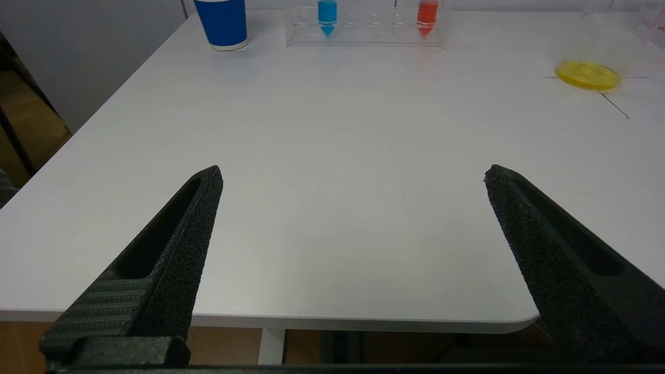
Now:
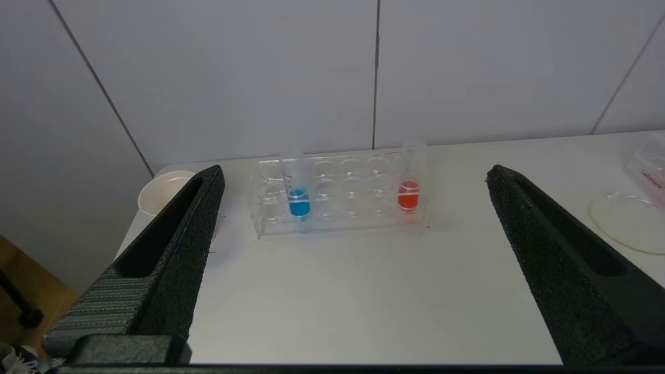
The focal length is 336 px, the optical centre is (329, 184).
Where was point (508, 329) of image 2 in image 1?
[518, 97]
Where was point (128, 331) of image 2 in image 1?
on the gripper
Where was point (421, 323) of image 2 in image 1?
[436, 90]
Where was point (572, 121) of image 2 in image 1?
out of view
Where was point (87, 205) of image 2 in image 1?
[120, 51]
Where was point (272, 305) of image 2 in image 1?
[298, 76]
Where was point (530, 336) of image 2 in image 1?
[538, 102]
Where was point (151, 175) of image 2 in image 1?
[185, 17]
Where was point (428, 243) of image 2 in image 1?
[447, 54]
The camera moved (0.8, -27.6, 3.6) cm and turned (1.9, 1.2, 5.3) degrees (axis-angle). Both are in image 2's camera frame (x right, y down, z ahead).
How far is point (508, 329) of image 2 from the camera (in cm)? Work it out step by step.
Match in image 1: (518, 97)
Lens distortion: small
With the camera's turn undone = (518, 97) rotated by (-1.9, -1.2, -5.3) degrees = (499, 93)
Parallax in y = 93 - 329 = -236 px
Pixels from centre = 93 - 184 = -91 px
Depth = (focal length * move down - pixels from centre * move ahead) / parallax = (336 * (-27.6) - (-91) * 3.6) / (-236) = (-9273.6 - (-327.6)) / (-236) = -8946 / (-236) = 37.9 cm
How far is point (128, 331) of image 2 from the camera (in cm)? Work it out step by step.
Match in image 1: it moves with the camera, so can't triangulate
Depth by eye ~ 6.3 cm
